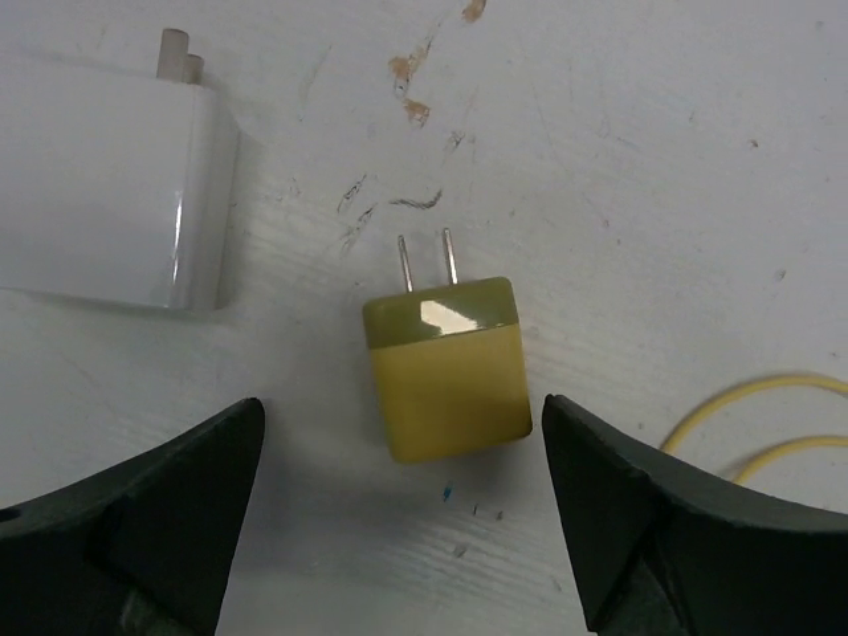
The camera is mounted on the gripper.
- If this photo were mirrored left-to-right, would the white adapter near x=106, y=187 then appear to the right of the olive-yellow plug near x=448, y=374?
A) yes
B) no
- A) yes
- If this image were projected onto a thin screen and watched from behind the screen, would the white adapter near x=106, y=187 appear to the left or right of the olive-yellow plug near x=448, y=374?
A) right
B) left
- A) right
